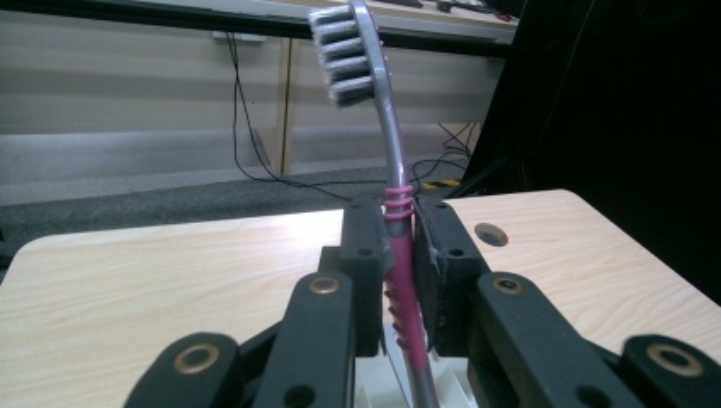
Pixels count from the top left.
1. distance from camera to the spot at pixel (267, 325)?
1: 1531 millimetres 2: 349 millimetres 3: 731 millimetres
2
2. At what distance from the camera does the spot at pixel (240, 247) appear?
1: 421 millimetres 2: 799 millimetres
1
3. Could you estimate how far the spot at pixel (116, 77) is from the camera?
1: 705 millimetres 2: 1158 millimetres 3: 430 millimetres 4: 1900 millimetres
2
